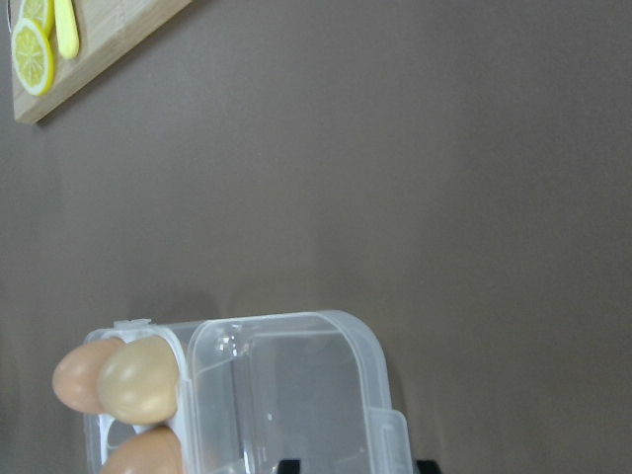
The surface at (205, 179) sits 268 millimeters from the camera.
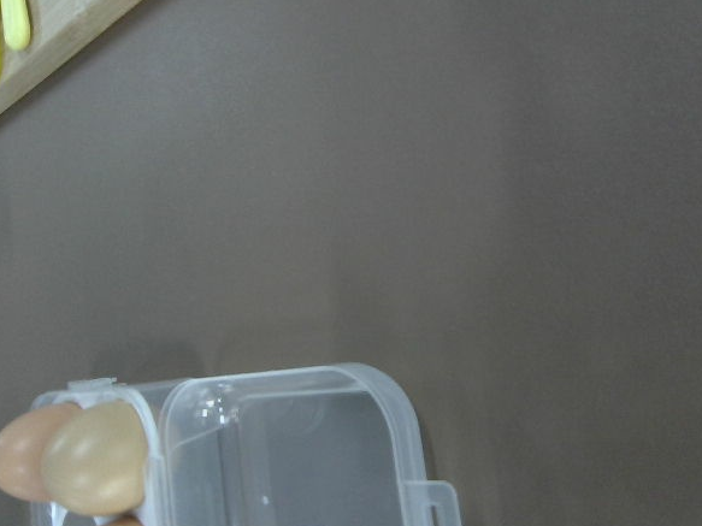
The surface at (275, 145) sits 224 millimeters from the camera.
